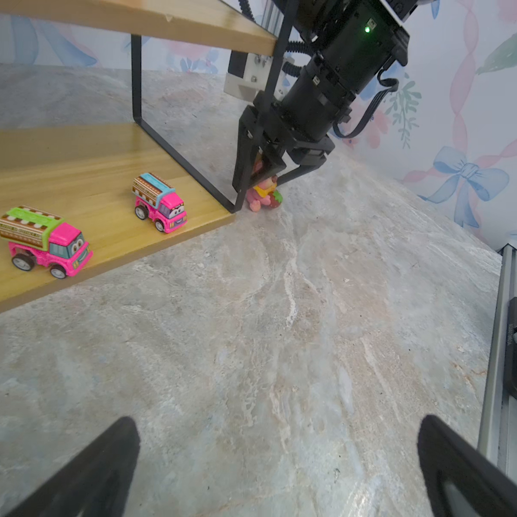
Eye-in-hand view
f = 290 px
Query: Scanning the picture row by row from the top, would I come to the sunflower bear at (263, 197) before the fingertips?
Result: Yes.
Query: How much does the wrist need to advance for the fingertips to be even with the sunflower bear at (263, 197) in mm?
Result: Roughly 306 millimetres.
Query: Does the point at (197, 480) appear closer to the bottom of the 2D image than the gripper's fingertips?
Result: Yes.
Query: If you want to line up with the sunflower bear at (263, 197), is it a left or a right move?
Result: The sunflower bear at (263, 197)? left.
